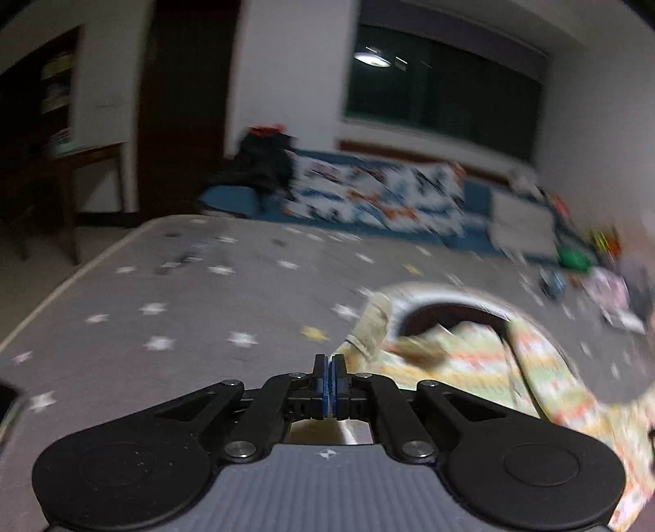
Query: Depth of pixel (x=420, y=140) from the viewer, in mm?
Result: 2380 mm
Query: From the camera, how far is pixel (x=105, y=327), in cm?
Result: 27.7 cm
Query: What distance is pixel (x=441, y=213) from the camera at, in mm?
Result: 1885 mm
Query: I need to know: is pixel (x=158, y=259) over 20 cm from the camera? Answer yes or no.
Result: yes
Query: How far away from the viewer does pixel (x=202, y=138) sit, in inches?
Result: 78.9 in
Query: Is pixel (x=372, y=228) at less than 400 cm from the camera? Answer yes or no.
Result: yes
